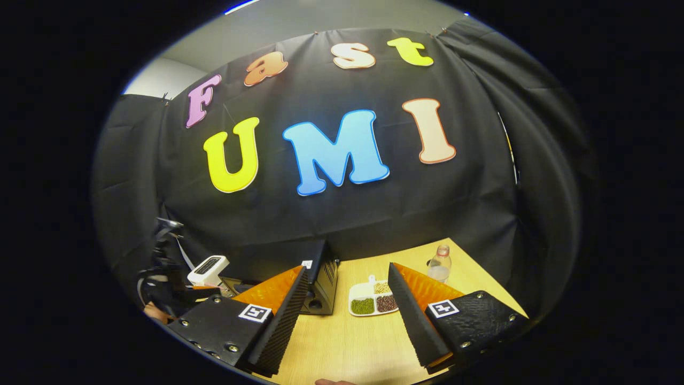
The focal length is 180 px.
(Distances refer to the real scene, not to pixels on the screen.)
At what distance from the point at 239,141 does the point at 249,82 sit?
1.103 ft

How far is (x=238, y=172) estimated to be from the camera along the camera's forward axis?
1.966 feet

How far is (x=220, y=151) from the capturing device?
0.572 meters

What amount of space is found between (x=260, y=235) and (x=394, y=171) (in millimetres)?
631

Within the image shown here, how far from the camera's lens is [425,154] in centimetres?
57.7

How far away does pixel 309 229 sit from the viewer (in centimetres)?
67.0

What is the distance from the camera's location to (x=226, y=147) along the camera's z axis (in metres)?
0.577

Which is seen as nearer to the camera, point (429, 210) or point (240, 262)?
point (240, 262)

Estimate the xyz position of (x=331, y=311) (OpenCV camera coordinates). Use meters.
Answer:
(-0.033, 0.380, 0.393)

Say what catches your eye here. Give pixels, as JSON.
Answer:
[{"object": "table", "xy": [348, 343]}]

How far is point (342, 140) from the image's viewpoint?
58.0 cm

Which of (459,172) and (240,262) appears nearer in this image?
(240,262)

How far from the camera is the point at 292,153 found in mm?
596

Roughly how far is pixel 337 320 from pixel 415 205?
21.33 inches

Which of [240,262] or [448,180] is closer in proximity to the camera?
[240,262]

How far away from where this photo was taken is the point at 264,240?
2.240 feet

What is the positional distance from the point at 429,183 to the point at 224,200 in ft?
2.814

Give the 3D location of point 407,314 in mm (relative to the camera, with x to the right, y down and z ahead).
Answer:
(41, 85, 78)
